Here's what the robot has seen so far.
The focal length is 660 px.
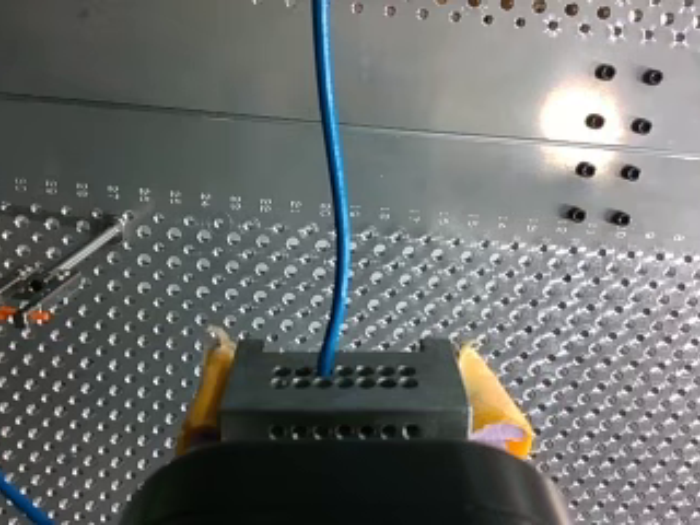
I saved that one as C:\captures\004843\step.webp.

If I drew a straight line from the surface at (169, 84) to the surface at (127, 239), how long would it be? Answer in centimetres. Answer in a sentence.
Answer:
The distance of the surface at (169, 84) from the surface at (127, 239) is about 10.6 cm.
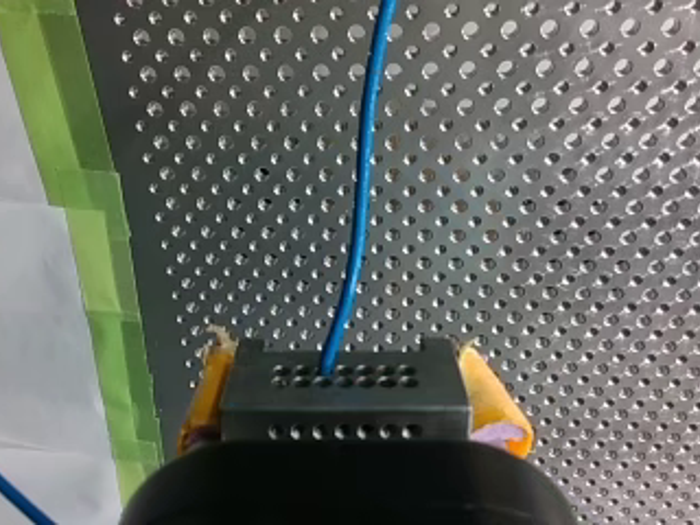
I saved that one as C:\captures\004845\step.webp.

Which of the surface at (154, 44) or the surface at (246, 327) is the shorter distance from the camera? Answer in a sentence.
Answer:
The surface at (154, 44) and the surface at (246, 327) differ in depth, and the closer of them is the surface at (154, 44).
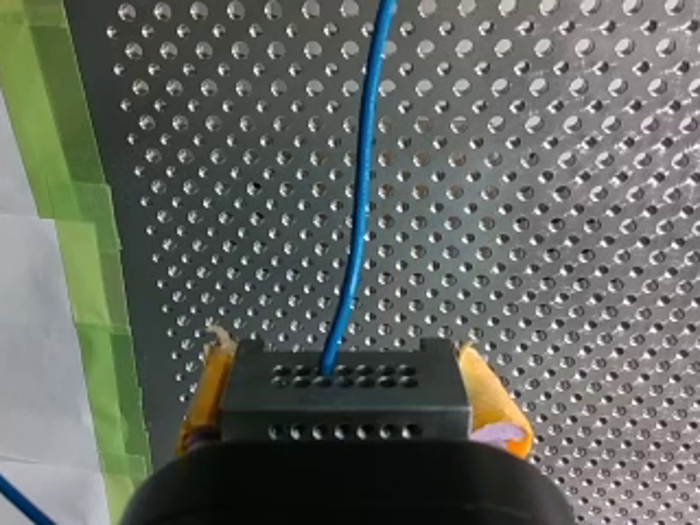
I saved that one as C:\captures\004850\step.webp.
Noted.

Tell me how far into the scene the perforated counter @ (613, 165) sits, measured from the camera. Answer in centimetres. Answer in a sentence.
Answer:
The perforated counter @ (613, 165) appears at a camera distance of 37.3 cm.
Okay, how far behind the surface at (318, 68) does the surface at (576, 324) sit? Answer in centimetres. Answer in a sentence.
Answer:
The depth of the surface at (576, 324) minus the depth of the surface at (318, 68) comes out to 6.5 cm.
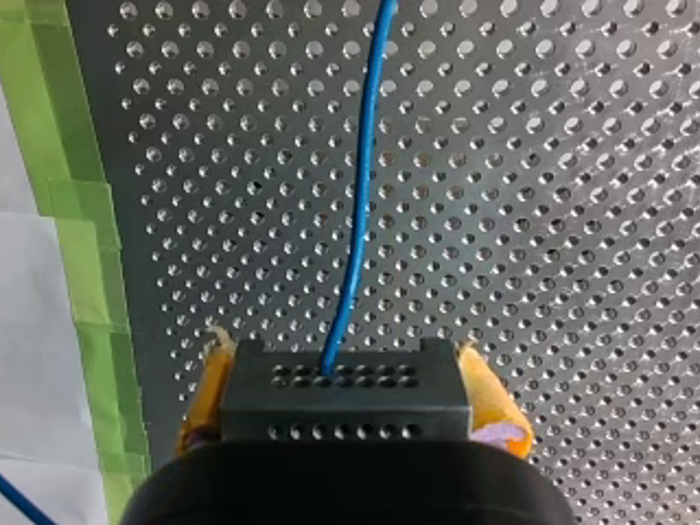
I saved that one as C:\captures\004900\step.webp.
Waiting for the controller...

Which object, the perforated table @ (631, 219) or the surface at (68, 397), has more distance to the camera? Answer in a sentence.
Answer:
Of the two, the perforated table @ (631, 219) and the surface at (68, 397), the farther is the surface at (68, 397).
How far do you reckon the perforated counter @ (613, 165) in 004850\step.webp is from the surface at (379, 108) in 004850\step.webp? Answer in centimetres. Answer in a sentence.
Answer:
The distance from the perforated counter @ (613, 165) in 004850\step.webp to the surface at (379, 108) in 004850\step.webp is 13.4 cm.
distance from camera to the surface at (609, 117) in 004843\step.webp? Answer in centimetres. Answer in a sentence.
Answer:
The estimated depth of the surface at (609, 117) in 004843\step.webp from the camera is 43.0 cm.
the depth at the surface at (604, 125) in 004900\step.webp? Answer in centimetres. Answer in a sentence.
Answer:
The range from the camera to the surface at (604, 125) in 004900\step.webp is 36.3 cm.
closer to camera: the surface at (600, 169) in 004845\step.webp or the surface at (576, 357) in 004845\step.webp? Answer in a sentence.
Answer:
From the camera's viewpoint, the closer of the surface at (600, 169) in 004845\step.webp and the surface at (576, 357) in 004845\step.webp is the surface at (600, 169) in 004845\step.webp.
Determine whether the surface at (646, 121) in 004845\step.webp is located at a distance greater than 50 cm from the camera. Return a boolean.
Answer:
False
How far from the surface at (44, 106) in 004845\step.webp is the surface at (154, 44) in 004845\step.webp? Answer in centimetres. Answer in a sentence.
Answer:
The 3D distance between the surface at (154, 44) in 004845\step.webp and the surface at (44, 106) in 004845\step.webp comes to 8.2 cm.
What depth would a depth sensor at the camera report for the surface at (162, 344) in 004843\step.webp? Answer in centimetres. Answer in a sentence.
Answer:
The depth of the surface at (162, 344) in 004843\step.webp is 46.3 cm.
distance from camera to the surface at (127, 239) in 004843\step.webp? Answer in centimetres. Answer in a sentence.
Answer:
The estimated depth of the surface at (127, 239) in 004843\step.webp from the camera is 44.1 cm.
